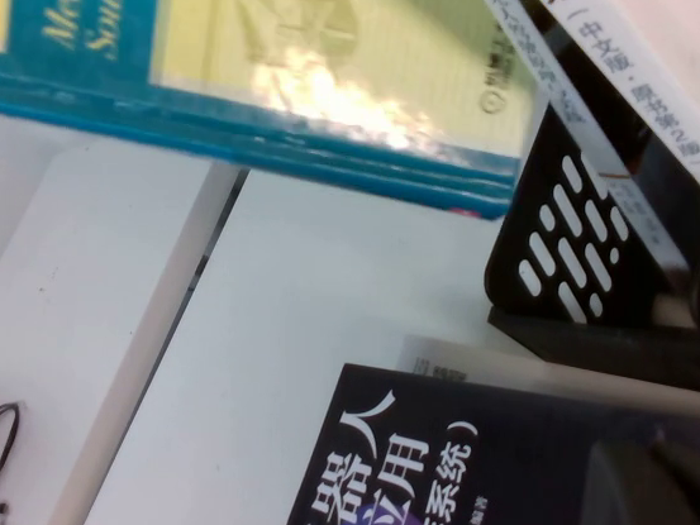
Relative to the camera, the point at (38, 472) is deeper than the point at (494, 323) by 41.3 cm.
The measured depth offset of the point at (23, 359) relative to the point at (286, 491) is 41.3 cm.
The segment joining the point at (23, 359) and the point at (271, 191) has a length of 41.7 cm.
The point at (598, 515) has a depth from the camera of 10.8 cm.
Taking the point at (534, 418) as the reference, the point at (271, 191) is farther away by 38.8 cm.
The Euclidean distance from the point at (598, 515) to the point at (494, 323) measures 20.1 cm.
